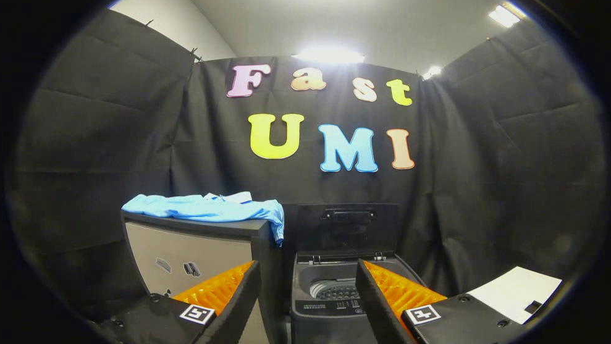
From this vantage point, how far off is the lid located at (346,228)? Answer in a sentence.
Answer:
The camera is separated from the lid located at (346,228) by 0.635 m.
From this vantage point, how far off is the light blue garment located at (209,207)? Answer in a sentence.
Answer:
The camera is separated from the light blue garment located at (209,207) by 0.430 m.
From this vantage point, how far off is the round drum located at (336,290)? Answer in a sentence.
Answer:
The camera is separated from the round drum located at (336,290) by 0.538 m.
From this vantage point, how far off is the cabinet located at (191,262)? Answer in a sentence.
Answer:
The camera is separated from the cabinet located at (191,262) by 0.328 m.
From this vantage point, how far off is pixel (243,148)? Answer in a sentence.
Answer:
The camera is separated from pixel (243,148) by 1.052 m.
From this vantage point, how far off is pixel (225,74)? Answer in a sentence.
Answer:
The camera is separated from pixel (225,74) by 1.103 m.
